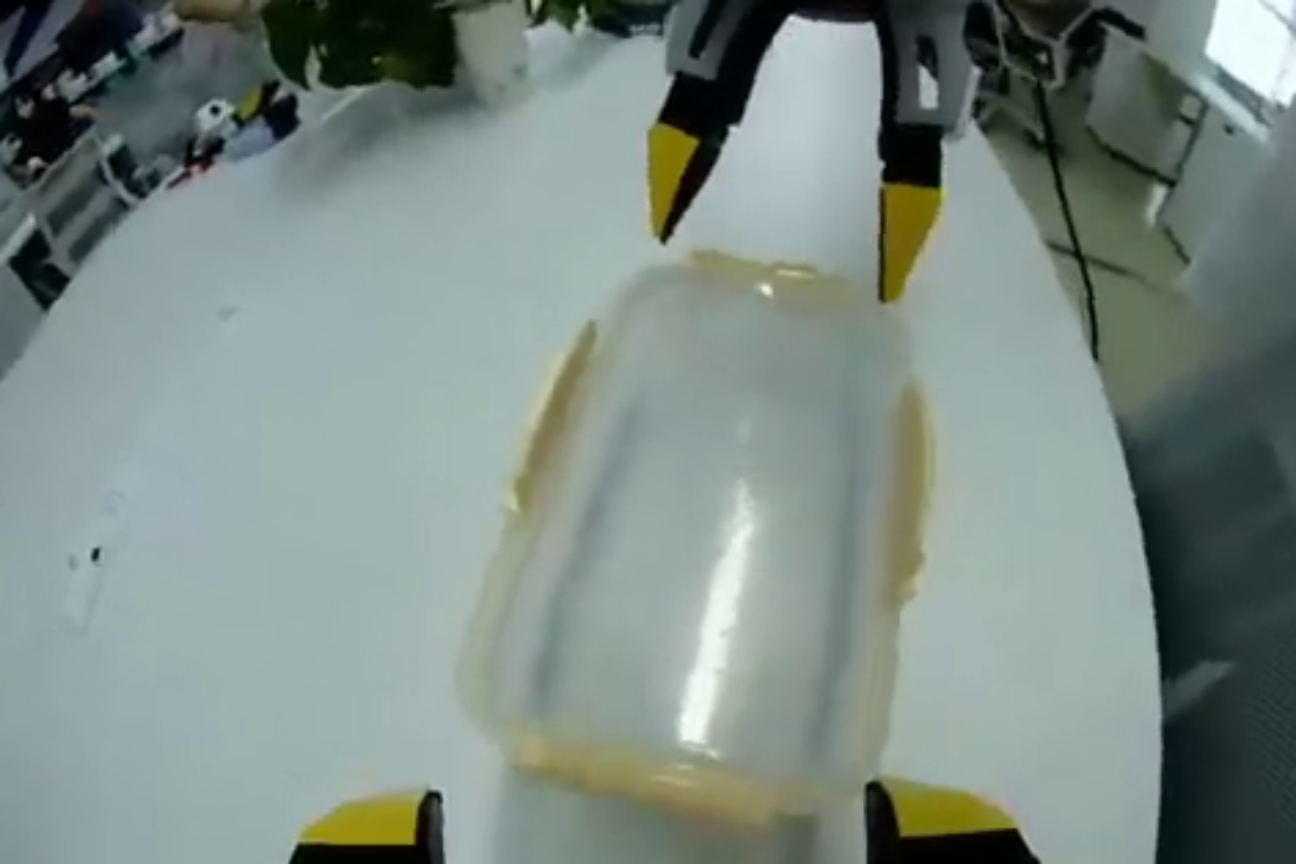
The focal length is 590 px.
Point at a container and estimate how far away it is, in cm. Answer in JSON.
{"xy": [681, 642], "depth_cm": 21.2}
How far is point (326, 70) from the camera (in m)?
0.412
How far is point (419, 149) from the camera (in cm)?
43.1
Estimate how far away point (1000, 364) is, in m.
0.272
